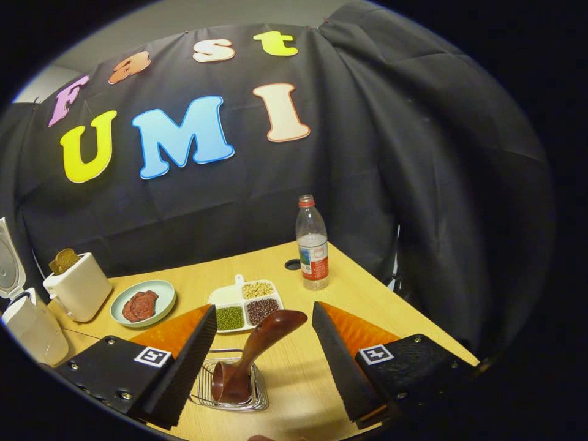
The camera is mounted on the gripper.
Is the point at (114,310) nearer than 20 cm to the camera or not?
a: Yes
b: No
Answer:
b
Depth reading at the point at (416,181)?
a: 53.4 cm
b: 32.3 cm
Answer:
a
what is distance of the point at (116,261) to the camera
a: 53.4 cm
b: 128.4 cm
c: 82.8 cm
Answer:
a
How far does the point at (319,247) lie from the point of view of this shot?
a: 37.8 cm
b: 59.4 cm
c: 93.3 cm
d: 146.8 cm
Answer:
a
